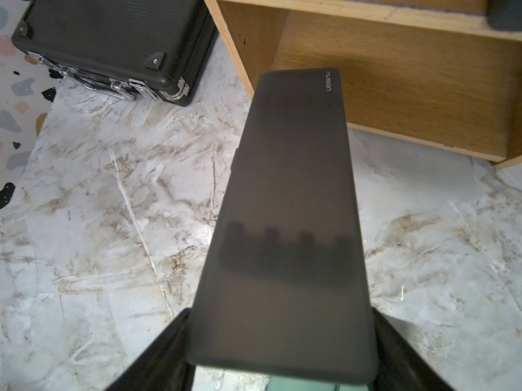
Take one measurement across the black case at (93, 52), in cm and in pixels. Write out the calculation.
Actual size ≈ 28.9 cm
Endpoints: (27, 52), (208, 52)
Size in the image = 208 − 27 = 181 px
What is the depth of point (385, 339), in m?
0.077
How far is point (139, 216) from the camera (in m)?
0.330
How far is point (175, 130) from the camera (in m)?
0.345
